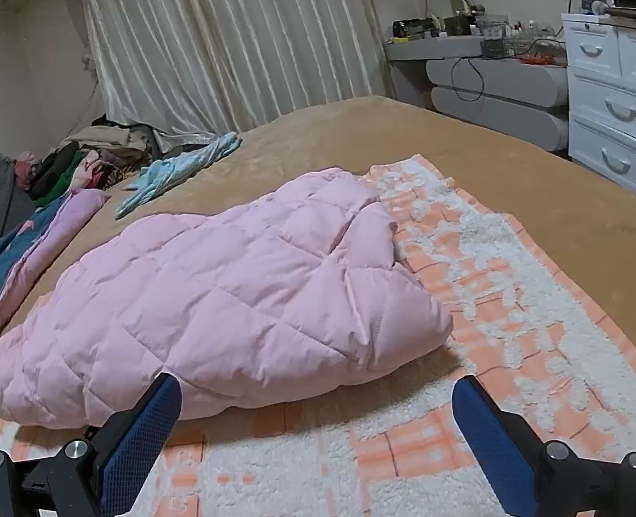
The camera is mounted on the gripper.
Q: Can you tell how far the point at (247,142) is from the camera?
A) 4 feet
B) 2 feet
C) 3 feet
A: A) 4 feet
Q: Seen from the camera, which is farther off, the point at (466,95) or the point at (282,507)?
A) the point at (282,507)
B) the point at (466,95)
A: B) the point at (466,95)
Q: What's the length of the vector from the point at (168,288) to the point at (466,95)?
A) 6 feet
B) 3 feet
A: A) 6 feet
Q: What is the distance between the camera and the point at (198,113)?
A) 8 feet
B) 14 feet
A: A) 8 feet
